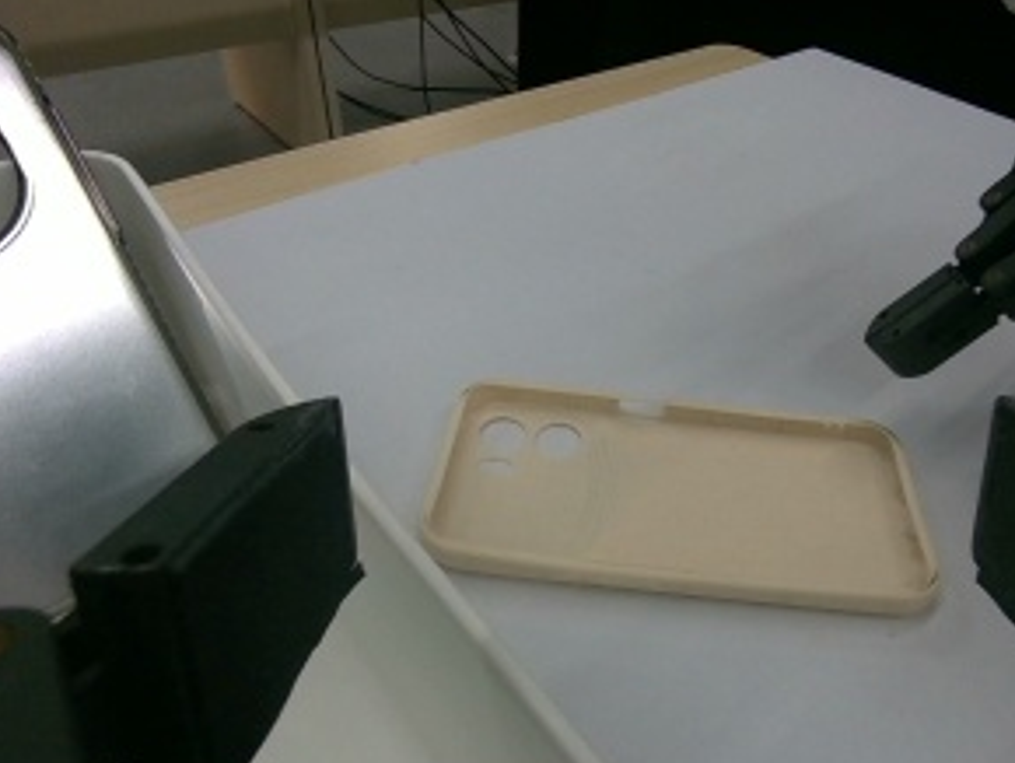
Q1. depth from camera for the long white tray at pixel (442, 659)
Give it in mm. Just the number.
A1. 145

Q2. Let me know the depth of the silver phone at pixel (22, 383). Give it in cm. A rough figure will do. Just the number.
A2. 22

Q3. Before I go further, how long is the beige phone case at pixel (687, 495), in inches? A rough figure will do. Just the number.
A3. 7

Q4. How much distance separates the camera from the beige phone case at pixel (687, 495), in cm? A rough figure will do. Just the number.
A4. 27

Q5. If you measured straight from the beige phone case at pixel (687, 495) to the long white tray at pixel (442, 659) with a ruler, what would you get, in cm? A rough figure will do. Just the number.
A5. 14

